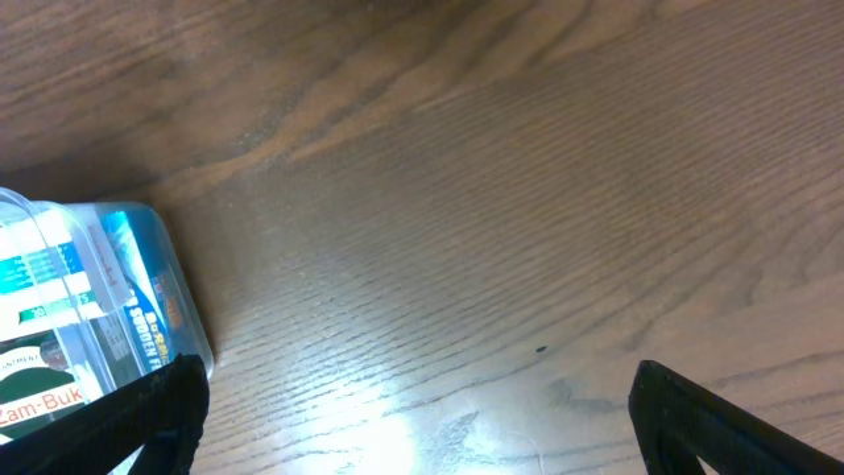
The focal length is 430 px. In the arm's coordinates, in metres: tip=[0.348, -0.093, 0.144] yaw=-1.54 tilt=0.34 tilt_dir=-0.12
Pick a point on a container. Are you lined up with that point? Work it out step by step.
Container: at (98, 310)
Where the gripper would land: (405, 269)
Offset right in the picture ≈ -0.142 m
Offset up in the picture ≈ -0.009 m
Picture right, in the arm's axes = (cos(yaw), sin(yaw)) = (cos(-1.54), sin(-1.54)) = (0.031, -1.000)
Picture up, in the arm's axes = (-sin(yaw), cos(yaw)) = (1.000, 0.031)
Move = offset right × picture right + offset up × picture up = -0.142 × (0.031, -1.000) + (-0.009) × (1.000, 0.031) = (-0.013, 0.142) m
Target = tip + move = (0.348, -0.093) + (-0.013, 0.142) = (0.335, 0.049) m
Distance to move = √((-0.013)² + 0.142²) = 0.143 m
Lined up (within 0.02 m)? 0.143 ≥ 0.02, so no
